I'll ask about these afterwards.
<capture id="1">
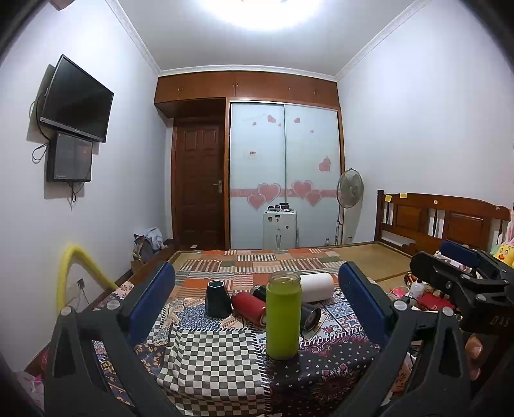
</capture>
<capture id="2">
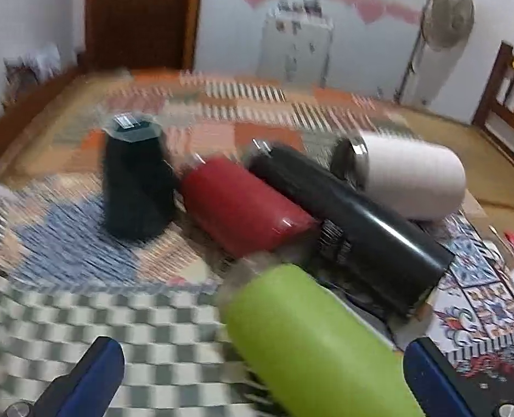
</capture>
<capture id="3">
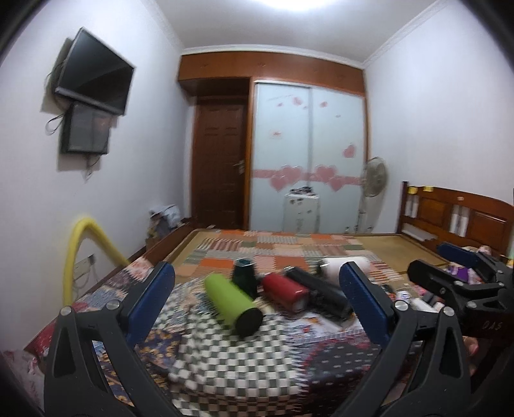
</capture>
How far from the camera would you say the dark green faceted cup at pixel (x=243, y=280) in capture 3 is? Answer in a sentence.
The depth of the dark green faceted cup at pixel (x=243, y=280) in capture 3 is 0.41 m.
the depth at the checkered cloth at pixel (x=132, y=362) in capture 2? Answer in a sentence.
The range from the camera to the checkered cloth at pixel (x=132, y=362) in capture 2 is 0.18 m.
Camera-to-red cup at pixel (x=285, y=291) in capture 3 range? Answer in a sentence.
The range from the camera to the red cup at pixel (x=285, y=291) in capture 3 is 0.38 m.
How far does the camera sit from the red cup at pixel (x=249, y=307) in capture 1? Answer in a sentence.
The red cup at pixel (x=249, y=307) in capture 1 has a depth from the camera of 0.43 m.
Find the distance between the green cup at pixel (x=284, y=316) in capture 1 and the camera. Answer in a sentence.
The camera's distance to the green cup at pixel (x=284, y=316) in capture 1 comes out to 0.29 m.
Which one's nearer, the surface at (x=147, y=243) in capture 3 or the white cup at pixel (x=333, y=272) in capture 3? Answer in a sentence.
Depth-wise, of the surface at (x=147, y=243) in capture 3 and the white cup at pixel (x=333, y=272) in capture 3, the nearer is the white cup at pixel (x=333, y=272) in capture 3.
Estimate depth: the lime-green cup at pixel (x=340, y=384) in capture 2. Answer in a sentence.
Along the camera's viewing axis, the lime-green cup at pixel (x=340, y=384) in capture 2 is 0.13 m out.
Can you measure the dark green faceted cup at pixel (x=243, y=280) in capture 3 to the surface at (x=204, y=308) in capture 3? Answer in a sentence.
The dark green faceted cup at pixel (x=243, y=280) in capture 3 and the surface at (x=204, y=308) in capture 3 are 0.11 m apart.
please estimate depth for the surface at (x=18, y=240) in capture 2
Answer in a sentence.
The surface at (x=18, y=240) in capture 2 is at a depth of 0.24 m.
